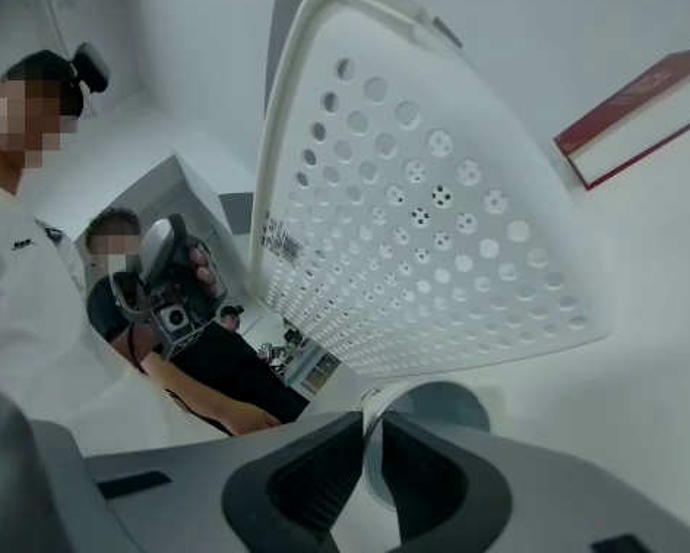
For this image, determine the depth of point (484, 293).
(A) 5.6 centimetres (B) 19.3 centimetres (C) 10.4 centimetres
C
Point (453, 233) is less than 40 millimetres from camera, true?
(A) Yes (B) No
B
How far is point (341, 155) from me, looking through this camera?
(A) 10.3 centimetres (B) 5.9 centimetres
A
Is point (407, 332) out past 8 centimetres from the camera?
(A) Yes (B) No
A
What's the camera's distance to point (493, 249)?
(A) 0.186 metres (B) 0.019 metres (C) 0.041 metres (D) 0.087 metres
D
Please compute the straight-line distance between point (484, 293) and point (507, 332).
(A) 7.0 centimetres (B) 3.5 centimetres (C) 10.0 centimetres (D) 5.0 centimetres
B
